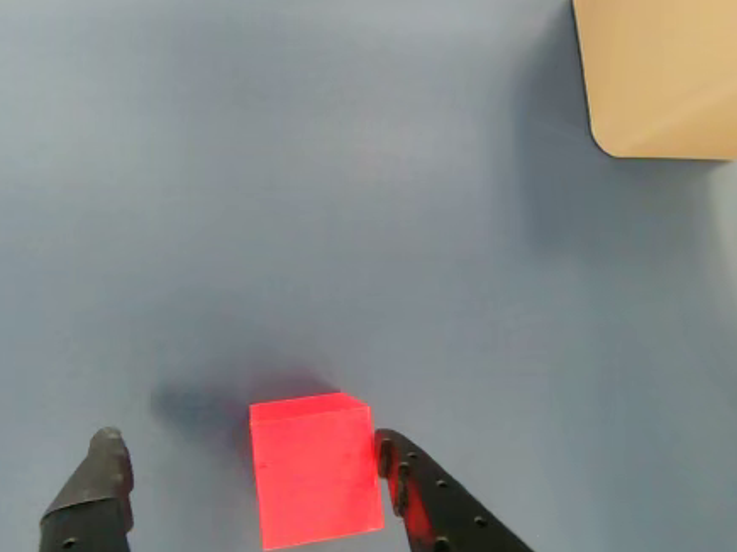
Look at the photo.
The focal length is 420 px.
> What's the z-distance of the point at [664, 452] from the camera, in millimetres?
199 mm.
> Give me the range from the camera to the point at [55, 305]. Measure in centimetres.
13.2 cm.
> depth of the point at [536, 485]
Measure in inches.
7.1 in.
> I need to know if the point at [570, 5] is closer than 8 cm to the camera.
No.
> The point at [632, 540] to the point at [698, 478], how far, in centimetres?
4.2 cm.
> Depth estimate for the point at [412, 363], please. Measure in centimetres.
16.9 cm.
